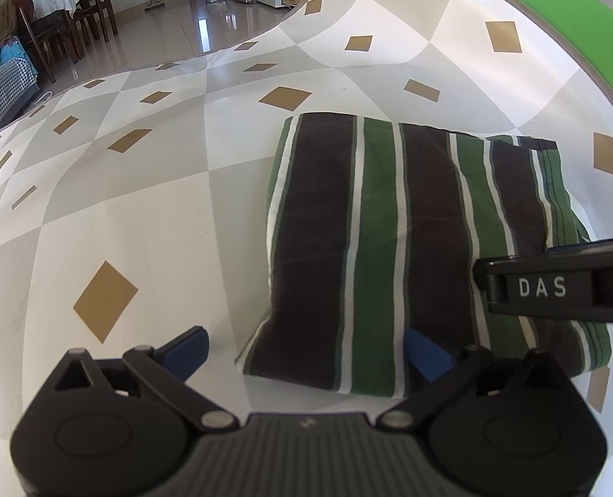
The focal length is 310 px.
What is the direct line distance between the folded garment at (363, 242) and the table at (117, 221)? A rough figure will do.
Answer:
0.18 m
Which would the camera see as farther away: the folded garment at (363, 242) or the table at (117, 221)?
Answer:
the table
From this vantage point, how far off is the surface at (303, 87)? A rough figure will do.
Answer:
0.31 m
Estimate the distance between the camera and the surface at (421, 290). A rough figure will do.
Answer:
0.16 m
